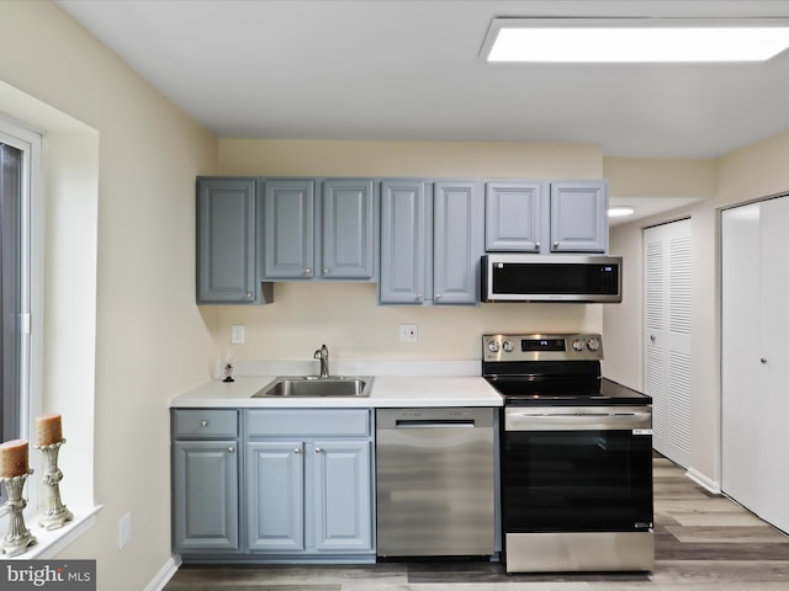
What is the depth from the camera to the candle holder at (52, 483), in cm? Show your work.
Edge pixels: (47, 445), (57, 528)
True span across the line of sight ≈ 28.7 cm
Span in the image = √((57 − 47)² + (528 − 445)²) = 84 px
Focal length ≈ 480 px
Distance from the camera = focal length × true span ÷ span in the image = 480 × 28.7 ÷ 84 = 164.0 cm
